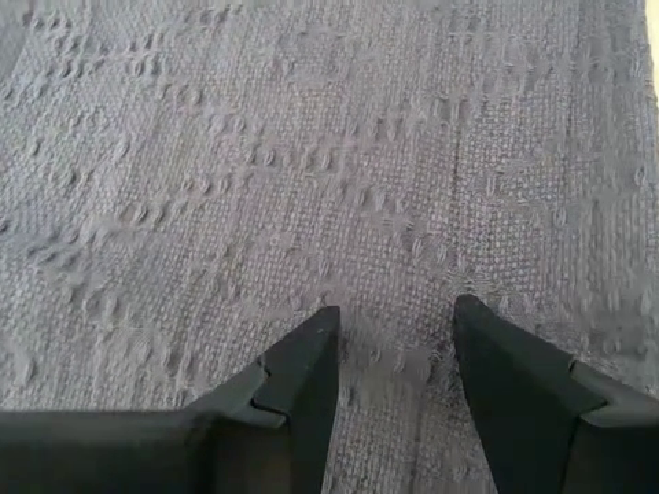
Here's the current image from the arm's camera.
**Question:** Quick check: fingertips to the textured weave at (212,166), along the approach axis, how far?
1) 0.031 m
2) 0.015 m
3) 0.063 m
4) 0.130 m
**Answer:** 1) 0.031 m

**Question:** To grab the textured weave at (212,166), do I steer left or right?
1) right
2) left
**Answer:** 2) left

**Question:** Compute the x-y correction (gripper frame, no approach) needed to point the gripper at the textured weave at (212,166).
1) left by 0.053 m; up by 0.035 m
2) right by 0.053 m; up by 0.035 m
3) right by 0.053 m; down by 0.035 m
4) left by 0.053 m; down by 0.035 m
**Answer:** 1) left by 0.053 m; up by 0.035 m

